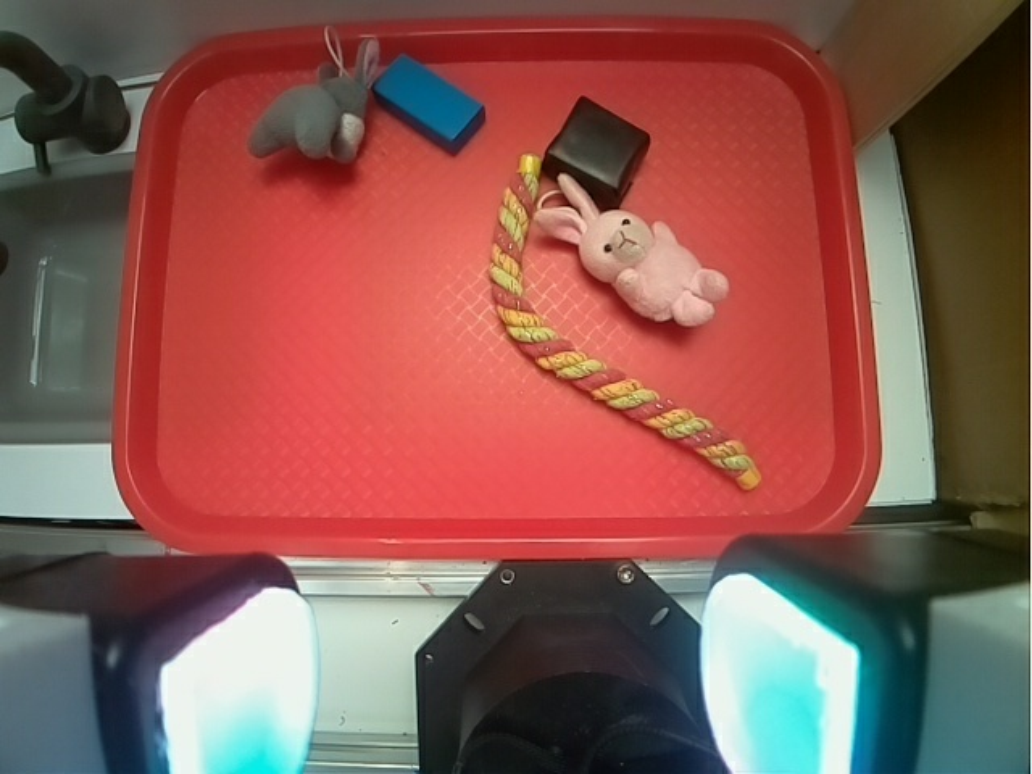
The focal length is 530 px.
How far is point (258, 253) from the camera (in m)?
0.304
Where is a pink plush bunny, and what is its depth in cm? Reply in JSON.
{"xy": [645, 260], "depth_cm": 26.5}
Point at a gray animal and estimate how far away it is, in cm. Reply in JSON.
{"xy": [315, 118], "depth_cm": 25.9}
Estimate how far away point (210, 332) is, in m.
0.301
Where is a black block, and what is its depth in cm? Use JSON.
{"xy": [597, 145], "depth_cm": 28.0}
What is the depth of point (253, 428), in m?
0.294
